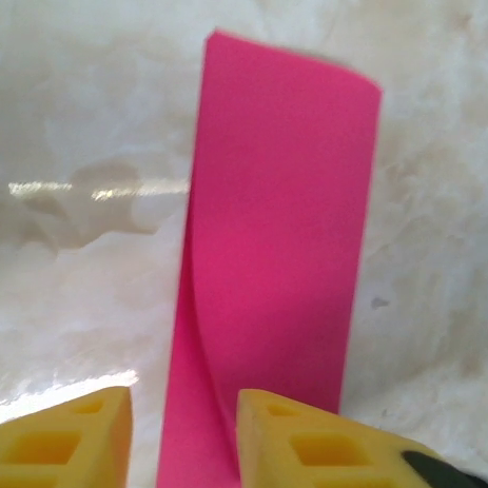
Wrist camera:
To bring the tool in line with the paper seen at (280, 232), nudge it right.
